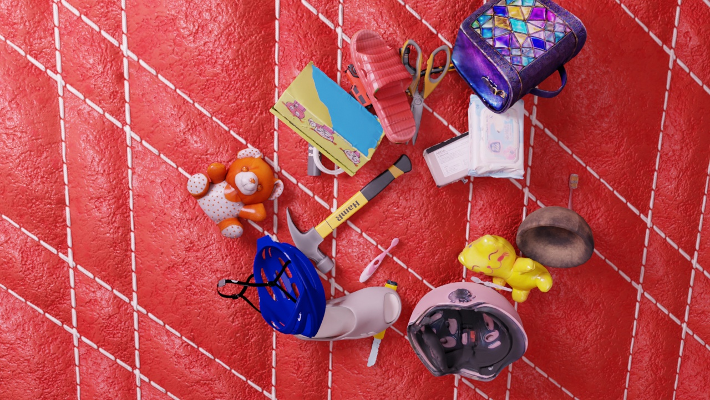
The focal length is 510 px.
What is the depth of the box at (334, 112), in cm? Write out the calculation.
Opposite edges: (288, 86), (372, 157)
Real size across the line of sight: about 22.8 cm
Size in pixels = sqrt((372 - 288)^2 + (157 - 86)^2) = 110 px
Depth = focal length * real size / size in pixels = 510 * 22.8 / 110 = 105.7 cm
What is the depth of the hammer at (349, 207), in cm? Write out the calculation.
Opposite edges: (406, 155), (316, 267)
Real size across the line of sight: about 32.3 cm
Size in pixels = sqrt((406 - 316)^2 + (267 - 155)^2) = 144 px
Depth = focal length * real size / size in pixels = 510 * 32.3 / 144 = 114.4 cm
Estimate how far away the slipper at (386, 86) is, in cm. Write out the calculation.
Opposite edges: (360, 30), (411, 139)
Real size across the line of sight: about 24.9 cm
Size in pixels = sqrt((411 - 360)^2 + (139 - 30)^2) = 120 px
Depth = focal length * real size / size in pixels = 510 * 24.9 / 120 = 105.8 cm
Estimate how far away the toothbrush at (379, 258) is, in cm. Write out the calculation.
Opposite edges: (396, 238), (359, 282)
Real size across the line of sight: about 13.2 cm
Size in pixels = sqrt((396 - 359)^2 + (282 - 238)^2) = 57 px
Depth = focal length * real size / size in pixels = 510 * 13.2 / 57 = 118.1 cm
